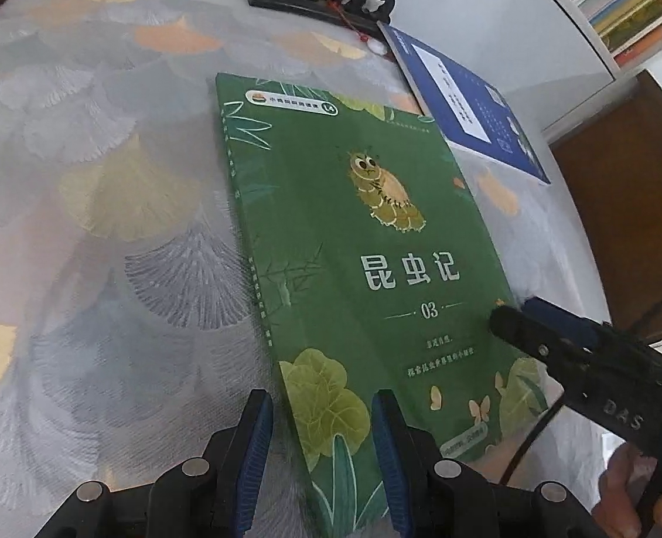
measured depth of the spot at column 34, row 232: 4.3 in.
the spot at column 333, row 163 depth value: 7.6 in.
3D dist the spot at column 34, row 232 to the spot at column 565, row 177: 26.6 in.
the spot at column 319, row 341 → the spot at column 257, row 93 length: 5.9 in.
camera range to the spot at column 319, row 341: 5.8 in.
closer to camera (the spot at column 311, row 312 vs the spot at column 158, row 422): The spot at column 158, row 422.
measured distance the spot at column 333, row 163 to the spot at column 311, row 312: 3.5 in.
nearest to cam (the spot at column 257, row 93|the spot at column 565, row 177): The spot at column 257, row 93.
